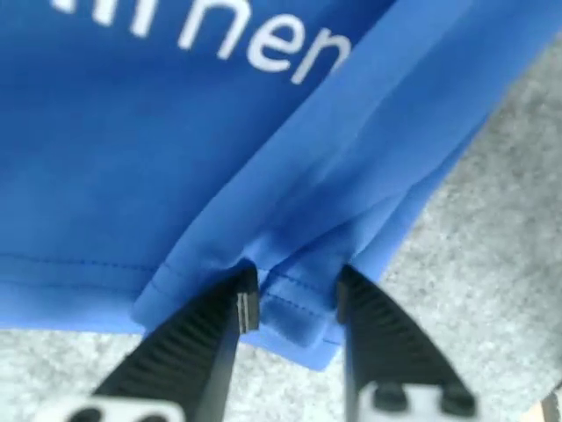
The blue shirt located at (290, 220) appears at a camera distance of 11cm.
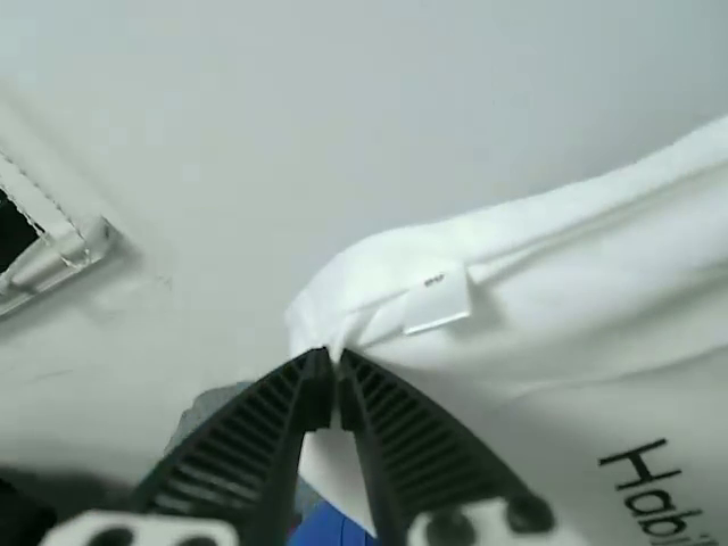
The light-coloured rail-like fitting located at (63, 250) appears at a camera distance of 51cm.
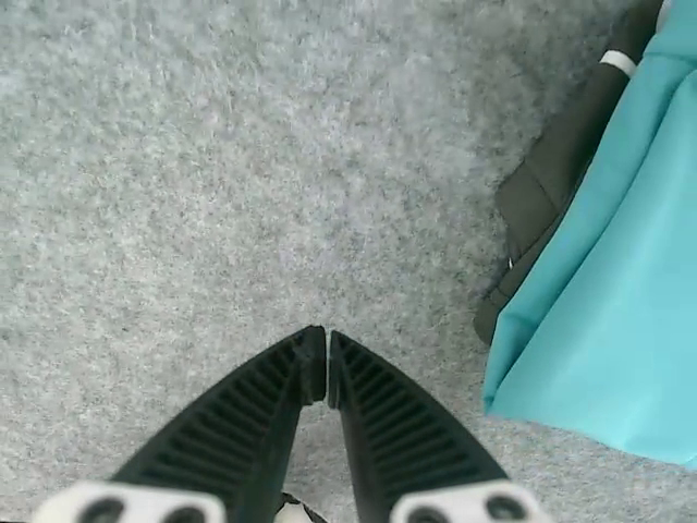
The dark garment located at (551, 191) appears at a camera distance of 19cm.
